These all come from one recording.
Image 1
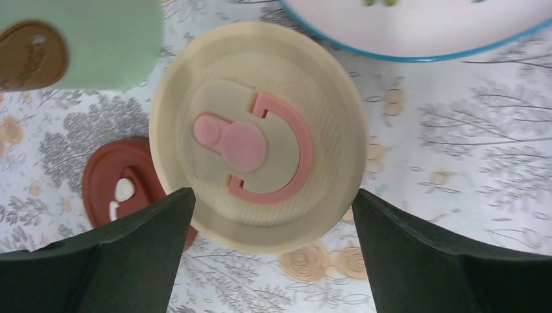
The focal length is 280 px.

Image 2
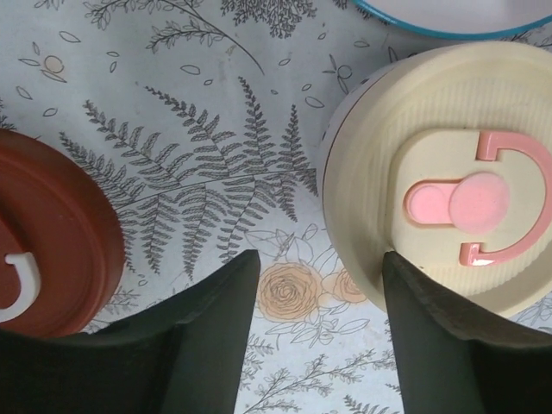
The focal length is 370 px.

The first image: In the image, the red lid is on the left.
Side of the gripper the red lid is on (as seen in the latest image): left
